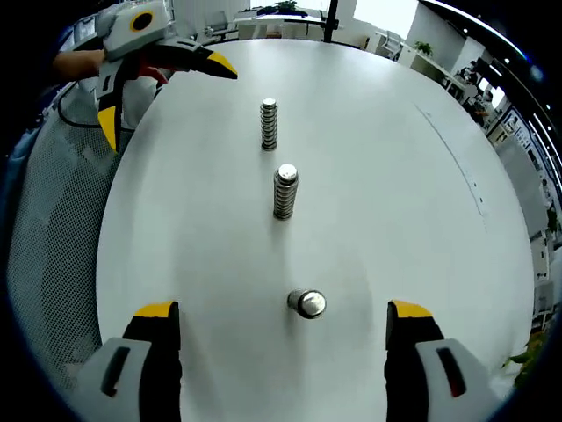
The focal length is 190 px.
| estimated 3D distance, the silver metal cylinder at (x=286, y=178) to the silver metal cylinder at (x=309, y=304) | 0.071 metres |
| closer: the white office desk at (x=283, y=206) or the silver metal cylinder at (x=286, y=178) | the silver metal cylinder |
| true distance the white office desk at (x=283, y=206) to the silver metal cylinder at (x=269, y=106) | 0.088 metres |
